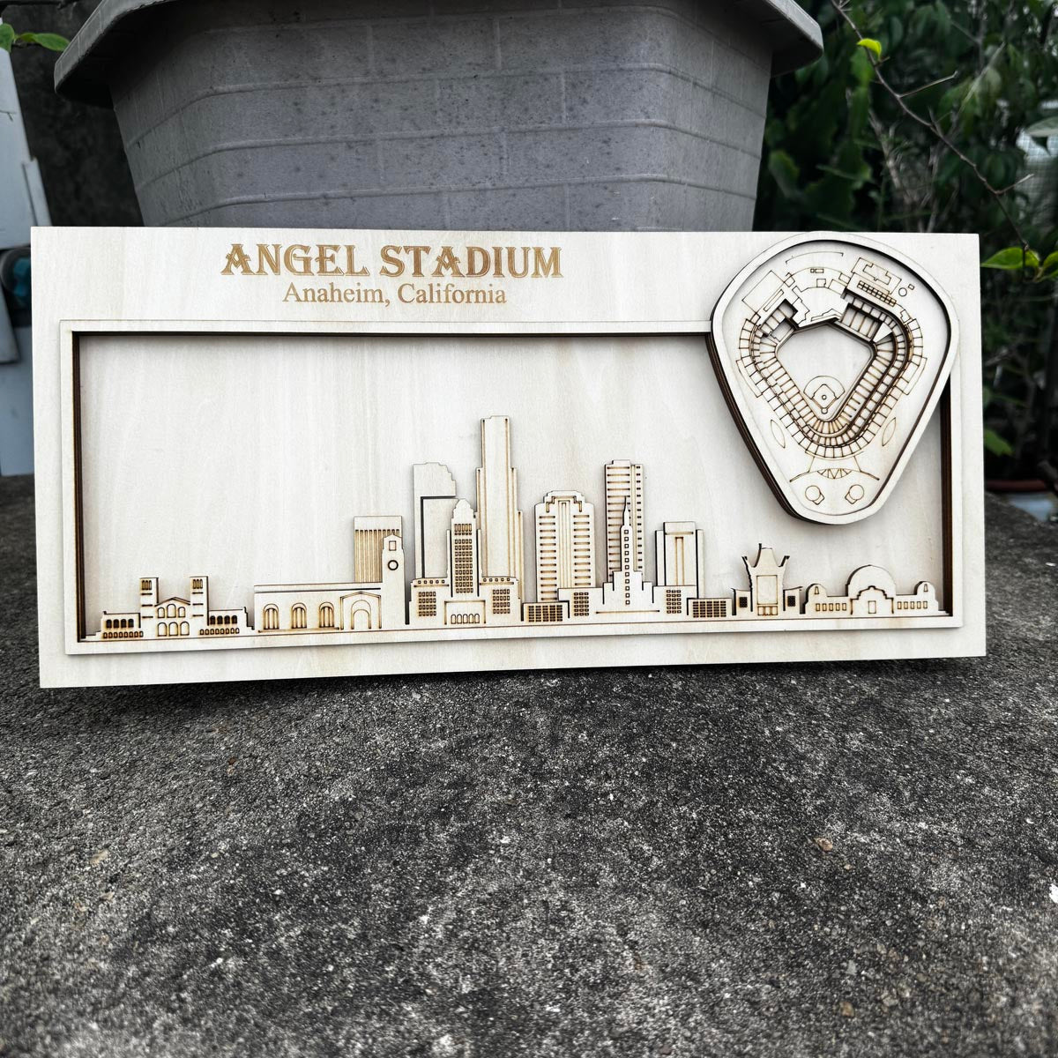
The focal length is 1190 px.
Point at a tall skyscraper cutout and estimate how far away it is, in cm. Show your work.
Pixel: (498, 503)
Edge pixels: (494, 414), (504, 576)
Apparent size = √((504 − 494)² + (576 − 414)²) = 162 px
True size ≈ 6.8 cm
Distance = focal length × true size ÷ apparent size = 1190 × 6.8 ÷ 162 = 50.0 cm
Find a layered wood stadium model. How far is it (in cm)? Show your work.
Pixel: (502, 450)
Edge pixels: (39, 457), (979, 444)
Apparent size = √((979 − 39)² + (457 − 444)²) = 940 px
True size ≈ 39.5 cm
Distance = focal length × true size ÷ apparent size = 1190 × 39.5 ÷ 940 = 50.0 cm
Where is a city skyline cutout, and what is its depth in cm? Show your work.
Pixel: (495, 568)
Edge pixels: (101, 613), (927, 581)
Apparent size = √((927 − 101)² + (613 − 581)²) = 827 px
True size ≈ 34.8 cm
Distance = focal length × true size ÷ apparent size = 1190 × 34.8 ÷ 827 = 50.1 cm
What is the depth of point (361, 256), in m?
0.49
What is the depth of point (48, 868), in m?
0.42
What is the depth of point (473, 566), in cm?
50.1
